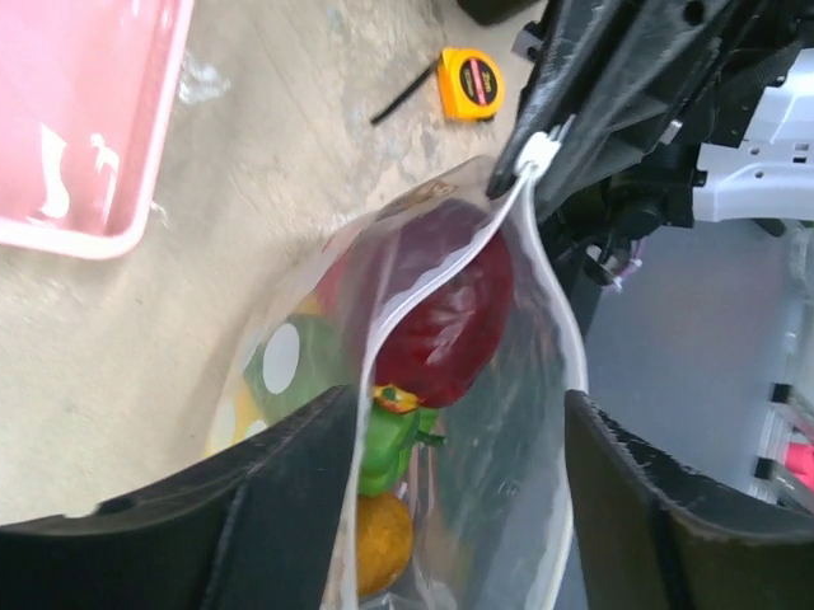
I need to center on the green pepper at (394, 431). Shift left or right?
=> Confirmed: left.
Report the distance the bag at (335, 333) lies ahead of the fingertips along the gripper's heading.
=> 4.7cm or so.
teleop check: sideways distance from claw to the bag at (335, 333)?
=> For the bag at (335, 333): 4.9cm left.
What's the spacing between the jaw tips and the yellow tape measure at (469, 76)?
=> About 37.2cm.
